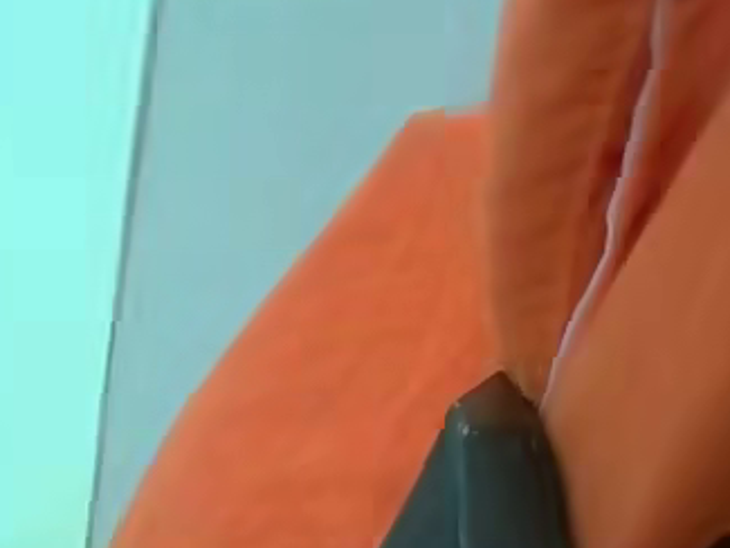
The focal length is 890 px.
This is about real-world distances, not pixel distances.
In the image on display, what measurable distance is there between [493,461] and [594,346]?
0.044ft

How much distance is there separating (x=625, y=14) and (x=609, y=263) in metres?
0.022

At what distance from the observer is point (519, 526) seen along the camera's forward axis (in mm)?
66

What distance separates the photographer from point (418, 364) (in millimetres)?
131

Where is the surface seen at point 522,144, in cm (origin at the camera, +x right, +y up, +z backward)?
(1.4, 1.2, -8.1)

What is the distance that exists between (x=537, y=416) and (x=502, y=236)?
0.70 inches

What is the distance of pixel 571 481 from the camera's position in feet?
0.228

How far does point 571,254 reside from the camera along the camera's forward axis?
0.264ft

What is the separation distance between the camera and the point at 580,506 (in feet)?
0.220

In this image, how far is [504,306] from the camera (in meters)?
0.085

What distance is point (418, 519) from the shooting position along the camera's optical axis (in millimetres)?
72

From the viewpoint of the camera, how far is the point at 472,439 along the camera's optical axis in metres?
0.074

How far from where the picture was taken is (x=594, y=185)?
7.9cm

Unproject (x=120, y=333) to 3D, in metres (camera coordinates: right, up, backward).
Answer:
(-0.061, -0.015, -0.229)

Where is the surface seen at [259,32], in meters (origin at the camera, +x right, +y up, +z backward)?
(-0.027, 0.063, -0.242)
